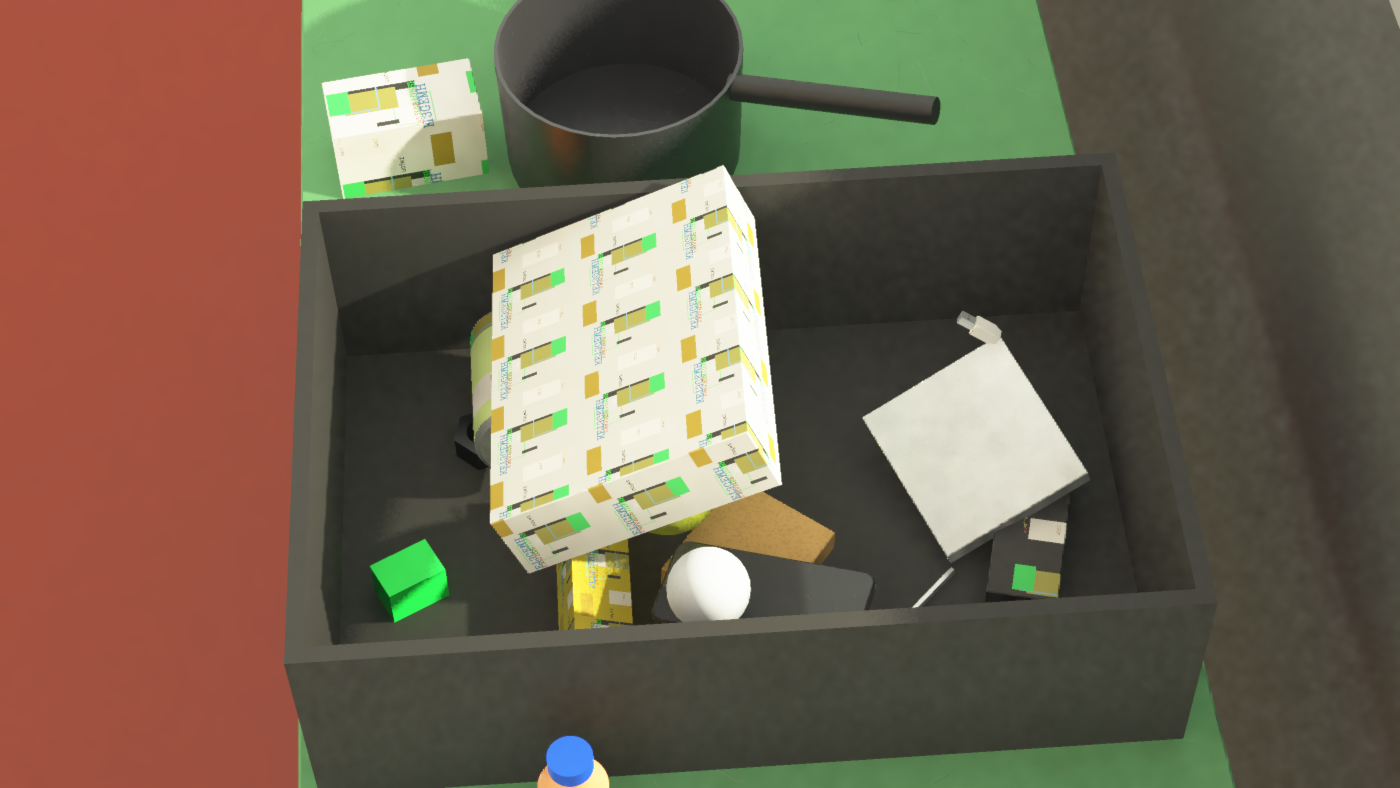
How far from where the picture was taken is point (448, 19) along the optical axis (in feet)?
7.381

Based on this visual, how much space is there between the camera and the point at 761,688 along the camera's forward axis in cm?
170.3

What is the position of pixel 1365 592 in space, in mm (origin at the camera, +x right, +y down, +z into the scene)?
(472, 141, 1827)

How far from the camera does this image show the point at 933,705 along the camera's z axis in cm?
173.5

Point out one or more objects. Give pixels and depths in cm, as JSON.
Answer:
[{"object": "ball", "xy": [708, 586], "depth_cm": 171.2}]

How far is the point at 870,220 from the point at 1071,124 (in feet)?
2.873

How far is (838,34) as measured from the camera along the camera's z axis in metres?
2.230

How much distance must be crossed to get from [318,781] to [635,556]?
0.290 m

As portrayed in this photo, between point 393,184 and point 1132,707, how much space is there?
763mm

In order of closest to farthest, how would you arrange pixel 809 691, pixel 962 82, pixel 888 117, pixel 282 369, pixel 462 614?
pixel 809 691 < pixel 462 614 < pixel 888 117 < pixel 962 82 < pixel 282 369

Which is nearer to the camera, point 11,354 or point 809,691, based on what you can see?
point 809,691

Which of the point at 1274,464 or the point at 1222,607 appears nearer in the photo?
the point at 1274,464

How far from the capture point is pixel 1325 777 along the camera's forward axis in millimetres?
1971

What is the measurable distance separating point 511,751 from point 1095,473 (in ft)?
1.632

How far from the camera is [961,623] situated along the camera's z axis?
1.657 metres

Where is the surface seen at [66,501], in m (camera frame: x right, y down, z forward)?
(-0.711, 0.121, 2.889)

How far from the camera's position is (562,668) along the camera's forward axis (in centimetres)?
166.8

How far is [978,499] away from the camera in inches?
73.66
